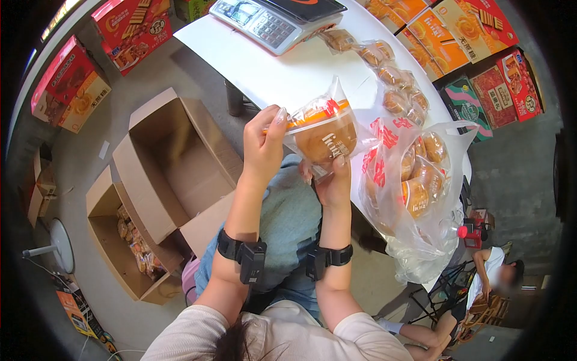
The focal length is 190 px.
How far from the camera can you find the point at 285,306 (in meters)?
0.316

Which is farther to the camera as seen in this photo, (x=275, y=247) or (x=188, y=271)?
(x=188, y=271)

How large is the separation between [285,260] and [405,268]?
434mm

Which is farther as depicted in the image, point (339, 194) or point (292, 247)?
point (292, 247)

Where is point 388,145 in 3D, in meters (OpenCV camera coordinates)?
(0.216, -0.066, 0.348)

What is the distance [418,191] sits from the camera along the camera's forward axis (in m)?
0.283

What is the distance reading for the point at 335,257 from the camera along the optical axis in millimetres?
304

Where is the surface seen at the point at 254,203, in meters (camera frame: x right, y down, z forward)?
(-0.047, 0.039, 0.259)

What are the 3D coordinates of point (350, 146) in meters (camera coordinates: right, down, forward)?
(0.076, -0.035, 0.213)

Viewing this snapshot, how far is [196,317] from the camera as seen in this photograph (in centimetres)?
16.0

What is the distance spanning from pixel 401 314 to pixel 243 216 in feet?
5.923

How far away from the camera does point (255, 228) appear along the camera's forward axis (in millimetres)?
271

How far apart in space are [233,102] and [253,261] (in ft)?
2.277

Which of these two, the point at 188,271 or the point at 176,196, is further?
the point at 176,196

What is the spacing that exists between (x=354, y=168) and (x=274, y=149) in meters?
0.310

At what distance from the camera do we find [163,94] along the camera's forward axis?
0.594 m

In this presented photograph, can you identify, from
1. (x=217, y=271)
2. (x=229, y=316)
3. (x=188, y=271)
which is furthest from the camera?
(x=188, y=271)

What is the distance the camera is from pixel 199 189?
2.479ft

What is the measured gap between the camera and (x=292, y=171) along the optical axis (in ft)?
1.077

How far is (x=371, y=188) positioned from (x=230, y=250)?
1.039ft

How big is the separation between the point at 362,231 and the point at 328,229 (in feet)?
2.476

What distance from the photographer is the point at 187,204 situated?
744 mm

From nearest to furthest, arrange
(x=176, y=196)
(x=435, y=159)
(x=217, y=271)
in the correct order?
(x=217, y=271), (x=435, y=159), (x=176, y=196)
